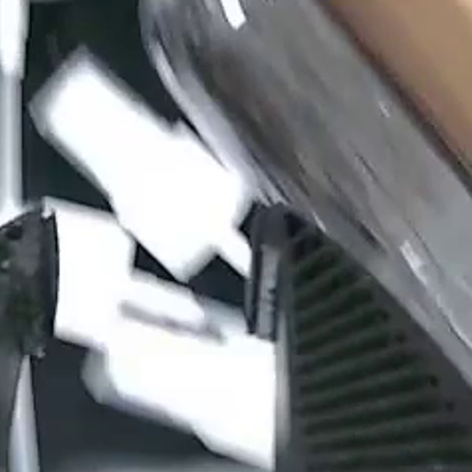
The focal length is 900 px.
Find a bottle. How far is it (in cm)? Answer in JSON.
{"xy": [274, 84], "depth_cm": 18.2}
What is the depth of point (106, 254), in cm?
18.9
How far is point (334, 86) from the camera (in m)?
0.181
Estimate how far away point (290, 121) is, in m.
0.182
